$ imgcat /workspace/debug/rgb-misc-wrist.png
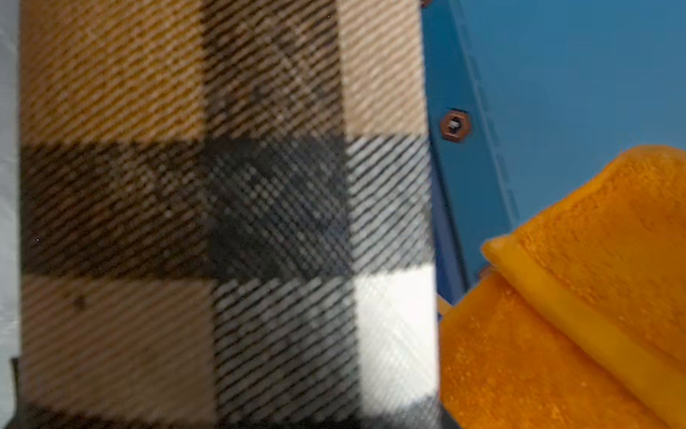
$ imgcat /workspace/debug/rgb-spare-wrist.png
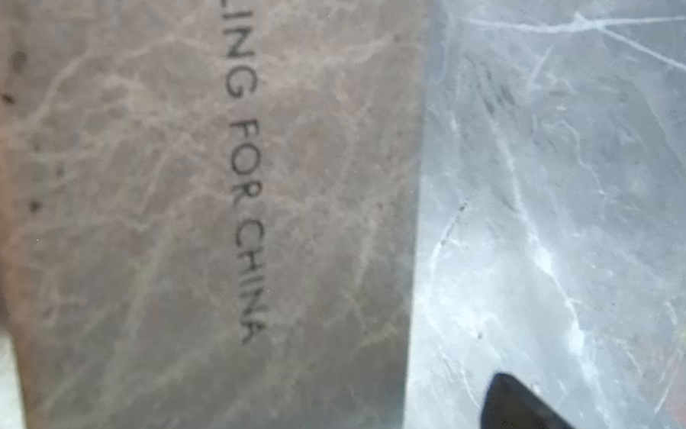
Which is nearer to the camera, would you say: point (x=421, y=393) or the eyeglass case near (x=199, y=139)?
the eyeglass case near (x=199, y=139)
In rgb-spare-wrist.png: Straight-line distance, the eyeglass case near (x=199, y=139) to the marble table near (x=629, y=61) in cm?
15.5 cm
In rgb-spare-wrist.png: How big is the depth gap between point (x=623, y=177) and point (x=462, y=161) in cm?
4.7 cm
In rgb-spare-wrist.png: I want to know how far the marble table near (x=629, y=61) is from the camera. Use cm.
17.5 cm
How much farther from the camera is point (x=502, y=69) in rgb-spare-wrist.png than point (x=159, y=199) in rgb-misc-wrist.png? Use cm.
8.5 cm
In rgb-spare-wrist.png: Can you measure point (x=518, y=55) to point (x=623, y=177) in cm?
7.0 cm
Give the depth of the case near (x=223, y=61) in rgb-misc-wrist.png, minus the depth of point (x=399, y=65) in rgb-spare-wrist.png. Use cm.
-2.4 cm
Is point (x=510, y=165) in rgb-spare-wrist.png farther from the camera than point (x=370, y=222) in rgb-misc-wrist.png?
yes
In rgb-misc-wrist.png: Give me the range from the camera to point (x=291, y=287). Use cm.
6.6 cm
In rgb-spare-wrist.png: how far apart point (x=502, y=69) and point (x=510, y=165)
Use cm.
2.8 cm
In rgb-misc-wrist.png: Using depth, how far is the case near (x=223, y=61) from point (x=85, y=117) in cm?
1.9 cm
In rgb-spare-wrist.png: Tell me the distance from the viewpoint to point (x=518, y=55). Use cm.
14.7 cm
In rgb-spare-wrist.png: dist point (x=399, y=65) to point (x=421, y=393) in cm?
11.3 cm
